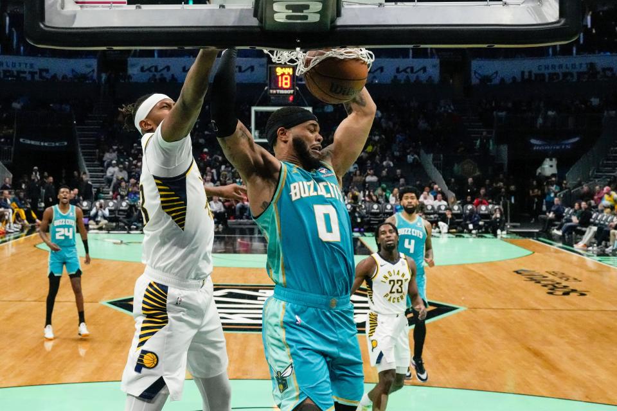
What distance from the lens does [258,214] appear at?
3365 millimetres

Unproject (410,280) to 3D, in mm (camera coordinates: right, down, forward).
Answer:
(882, 648, 5848)

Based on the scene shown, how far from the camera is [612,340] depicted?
8.13 m

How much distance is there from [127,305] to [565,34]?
840 cm

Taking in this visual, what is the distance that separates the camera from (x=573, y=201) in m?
24.0

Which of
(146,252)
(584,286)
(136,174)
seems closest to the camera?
(146,252)

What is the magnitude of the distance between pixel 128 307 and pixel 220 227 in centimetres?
1088

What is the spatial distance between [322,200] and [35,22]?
1566 mm

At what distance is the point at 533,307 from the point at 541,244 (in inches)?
336

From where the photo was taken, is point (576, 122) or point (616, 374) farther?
point (576, 122)

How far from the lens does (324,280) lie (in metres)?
3.26

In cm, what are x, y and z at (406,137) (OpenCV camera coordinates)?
(430, -298, 2967)

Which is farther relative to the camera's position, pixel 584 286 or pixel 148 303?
pixel 584 286

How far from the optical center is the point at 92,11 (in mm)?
2436

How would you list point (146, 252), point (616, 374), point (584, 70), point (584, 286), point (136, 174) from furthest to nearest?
point (584, 70)
point (136, 174)
point (584, 286)
point (616, 374)
point (146, 252)

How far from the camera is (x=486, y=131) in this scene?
1179 inches

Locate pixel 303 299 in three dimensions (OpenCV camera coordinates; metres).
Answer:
(-0.02, 0.45, 3.24)

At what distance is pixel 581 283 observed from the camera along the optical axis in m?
12.0

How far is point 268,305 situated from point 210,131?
2654 cm

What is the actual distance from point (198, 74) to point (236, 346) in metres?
5.18

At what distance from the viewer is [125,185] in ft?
72.5

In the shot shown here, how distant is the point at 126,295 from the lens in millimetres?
10430

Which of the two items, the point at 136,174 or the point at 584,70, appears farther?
the point at 584,70
